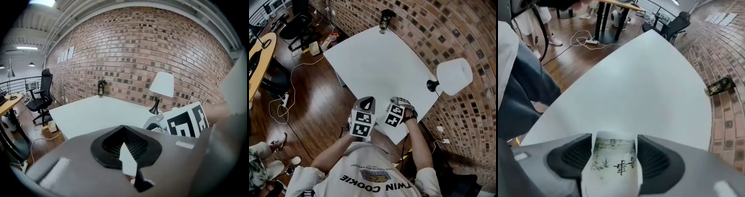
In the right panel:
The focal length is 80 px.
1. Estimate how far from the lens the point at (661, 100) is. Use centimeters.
21.1
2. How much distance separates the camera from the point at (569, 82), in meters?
0.930
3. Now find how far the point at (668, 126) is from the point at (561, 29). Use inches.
90.1
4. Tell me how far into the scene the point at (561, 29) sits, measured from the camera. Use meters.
1.072
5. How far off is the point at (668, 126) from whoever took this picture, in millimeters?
194
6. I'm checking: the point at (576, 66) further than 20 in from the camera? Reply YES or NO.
YES
